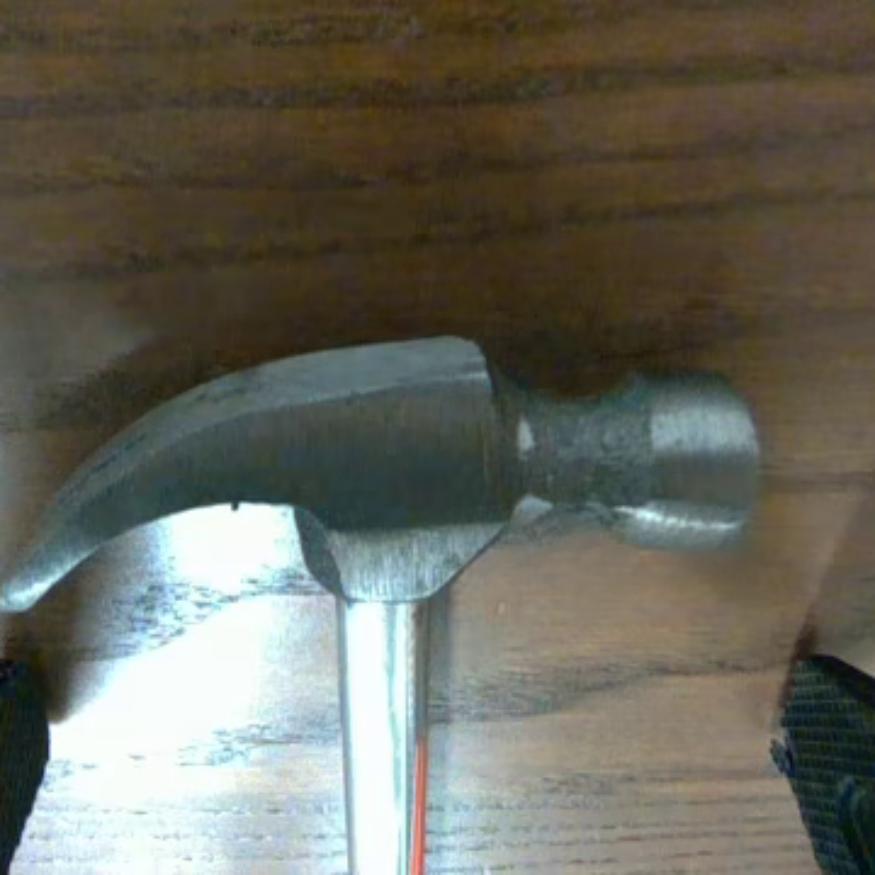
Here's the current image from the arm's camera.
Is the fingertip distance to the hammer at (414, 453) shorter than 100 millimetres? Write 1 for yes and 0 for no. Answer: 1
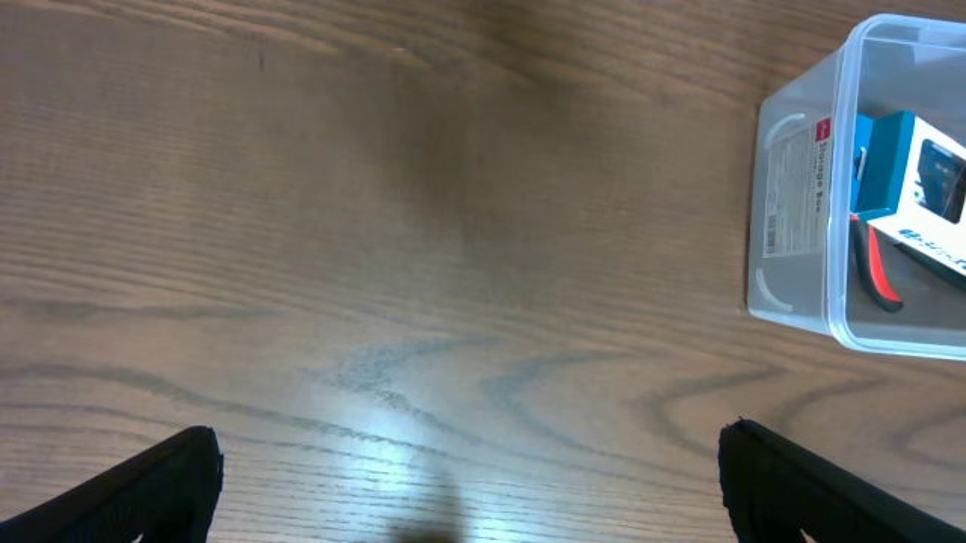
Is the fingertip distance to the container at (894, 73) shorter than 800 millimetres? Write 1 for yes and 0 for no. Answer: 1
